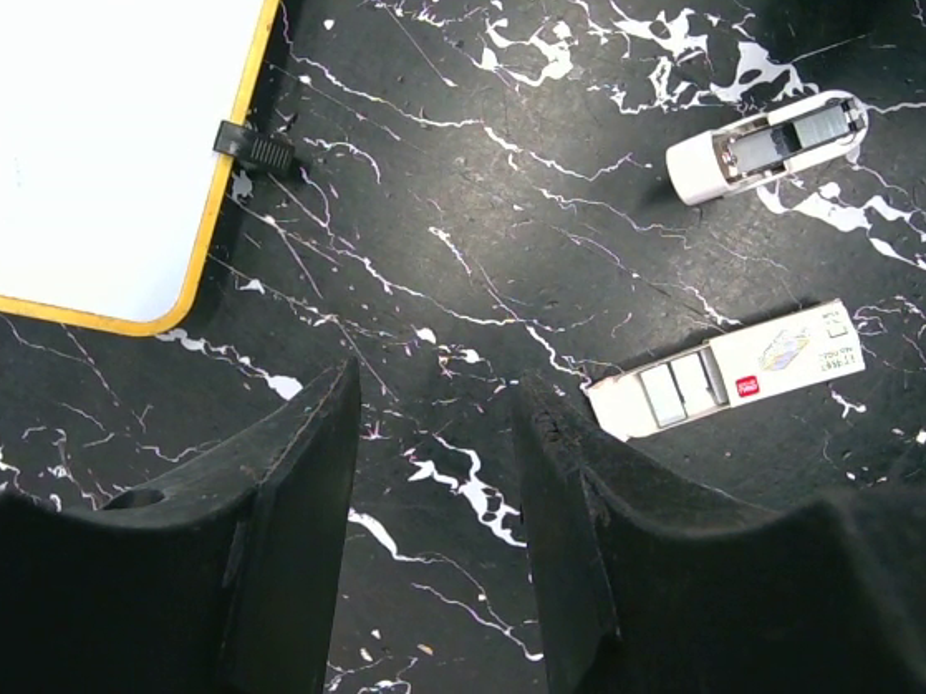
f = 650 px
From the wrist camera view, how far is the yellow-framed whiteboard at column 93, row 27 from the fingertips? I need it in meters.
0.197
